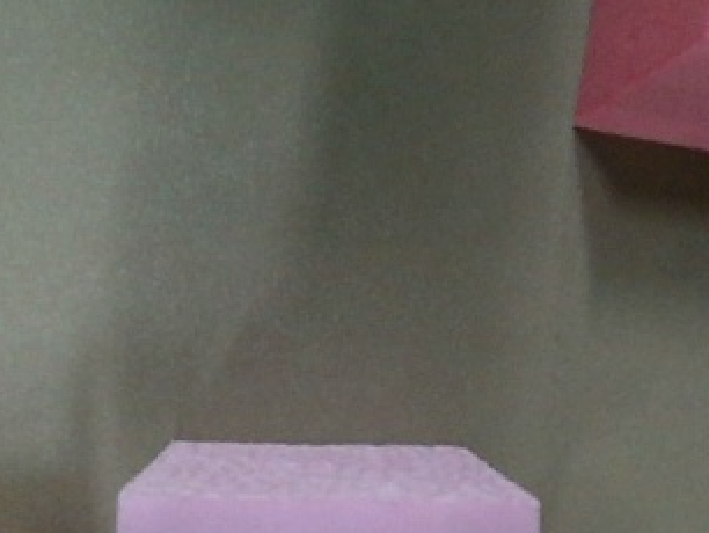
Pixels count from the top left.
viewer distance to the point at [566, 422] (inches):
7.4
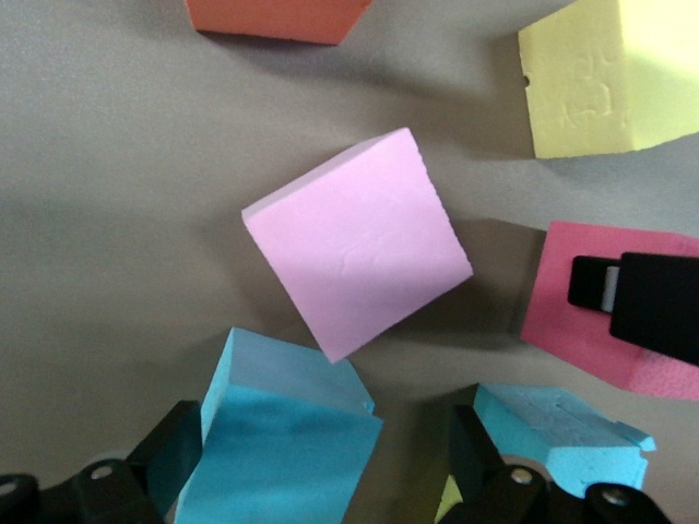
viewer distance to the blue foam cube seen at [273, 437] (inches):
6.0
